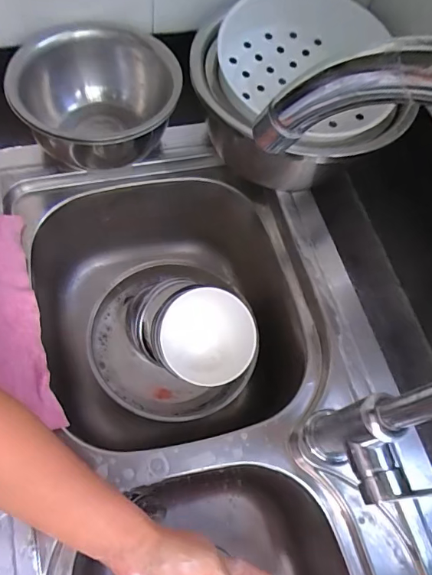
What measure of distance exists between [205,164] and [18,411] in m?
0.421

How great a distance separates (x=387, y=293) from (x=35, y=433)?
42.2cm

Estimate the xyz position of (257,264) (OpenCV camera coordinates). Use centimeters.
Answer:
(6.9, -3.9, 76.0)

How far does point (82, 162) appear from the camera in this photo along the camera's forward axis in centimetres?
54.6

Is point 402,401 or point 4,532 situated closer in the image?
point 402,401

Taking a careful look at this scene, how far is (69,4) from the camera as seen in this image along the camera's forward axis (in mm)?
574

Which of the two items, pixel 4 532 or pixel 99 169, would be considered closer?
pixel 4 532

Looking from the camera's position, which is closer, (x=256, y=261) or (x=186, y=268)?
(x=186, y=268)

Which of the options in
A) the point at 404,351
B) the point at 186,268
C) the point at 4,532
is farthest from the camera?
the point at 186,268

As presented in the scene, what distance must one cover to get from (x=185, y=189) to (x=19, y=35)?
0.337 m

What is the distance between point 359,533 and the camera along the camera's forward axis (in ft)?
1.457

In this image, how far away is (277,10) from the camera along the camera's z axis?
0.561 m

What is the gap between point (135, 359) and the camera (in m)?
0.617

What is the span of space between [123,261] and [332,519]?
475 millimetres

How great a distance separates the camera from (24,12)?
23.25 inches

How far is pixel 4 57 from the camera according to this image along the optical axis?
558mm

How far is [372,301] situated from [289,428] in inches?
7.30

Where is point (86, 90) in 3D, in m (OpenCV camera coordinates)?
(-0.175, -0.265, 0.582)

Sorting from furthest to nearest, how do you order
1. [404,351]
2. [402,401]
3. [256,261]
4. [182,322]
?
[256,261]
[182,322]
[404,351]
[402,401]

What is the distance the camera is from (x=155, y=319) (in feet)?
1.706

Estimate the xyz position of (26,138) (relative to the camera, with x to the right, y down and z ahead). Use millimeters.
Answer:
(-264, -208, 591)

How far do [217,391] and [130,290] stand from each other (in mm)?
199

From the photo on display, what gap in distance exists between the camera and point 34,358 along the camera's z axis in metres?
0.457
